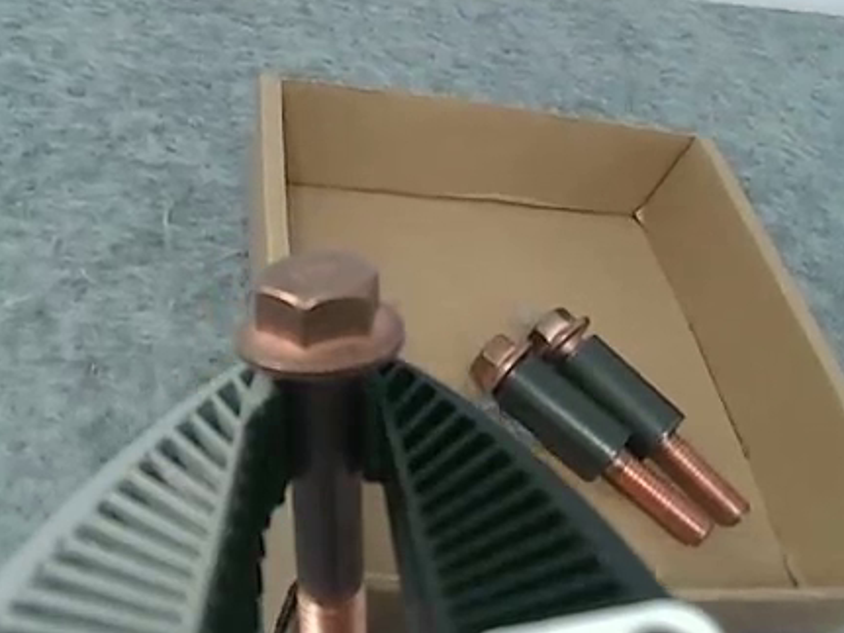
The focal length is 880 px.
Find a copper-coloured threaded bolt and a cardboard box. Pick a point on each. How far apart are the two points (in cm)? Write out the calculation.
Copper-coloured threaded bolt: at (672, 512), depth ≈ 21.6 cm
Cardboard box: at (494, 214), depth ≈ 27.9 cm
Offset in the image plane ≈ 8.5 cm
Depth offset = 27.9 - 21.6 = 6.3 cm
Distance = √(offset in the image plane² + depth offset²) = √(8.5² + 6.3²) = 10.6 cm
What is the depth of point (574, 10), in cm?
39.1
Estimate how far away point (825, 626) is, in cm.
20.1
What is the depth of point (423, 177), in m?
0.271
